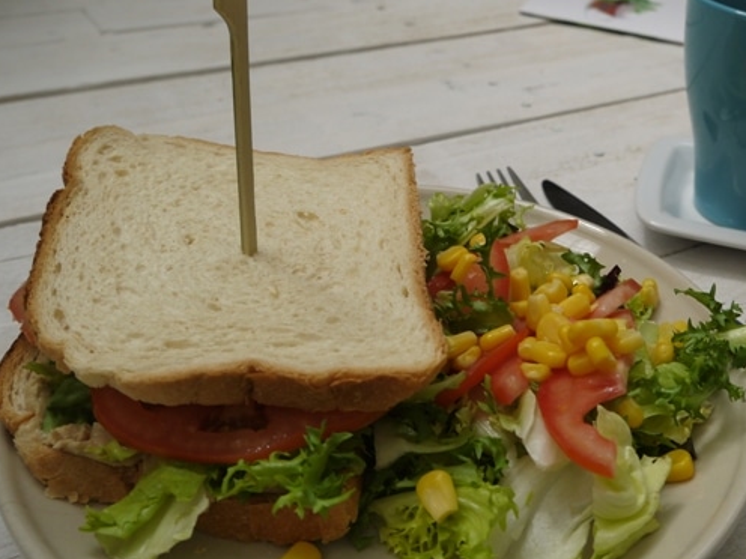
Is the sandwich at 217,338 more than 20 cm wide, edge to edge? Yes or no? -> no
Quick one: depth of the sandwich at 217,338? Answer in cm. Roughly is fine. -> 39 cm
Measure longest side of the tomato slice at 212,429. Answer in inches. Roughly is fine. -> 3 in
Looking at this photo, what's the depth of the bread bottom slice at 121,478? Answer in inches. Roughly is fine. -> 14 in
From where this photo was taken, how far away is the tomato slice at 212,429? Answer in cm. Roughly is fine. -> 38 cm
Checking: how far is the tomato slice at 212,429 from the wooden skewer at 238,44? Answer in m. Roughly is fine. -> 0.11 m
